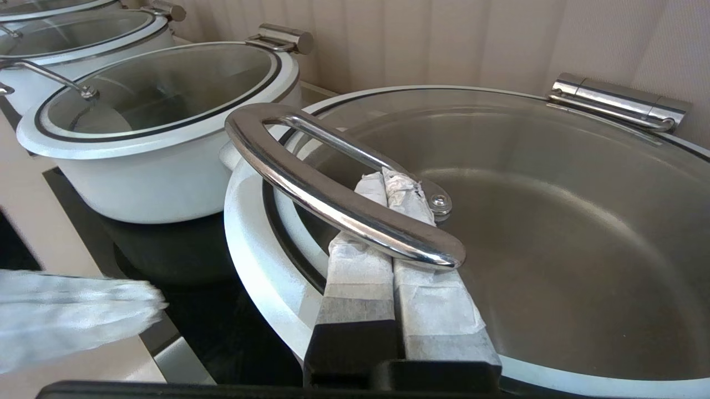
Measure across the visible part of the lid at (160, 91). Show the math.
Physical size ≈ 28.0 cm
Endpoints: (41, 122), (276, 61)
Size in the image = √((276 - 41)² + (122 - 61)²) = 243 px
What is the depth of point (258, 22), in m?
0.635
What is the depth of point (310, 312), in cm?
11.9
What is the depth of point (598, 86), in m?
0.295
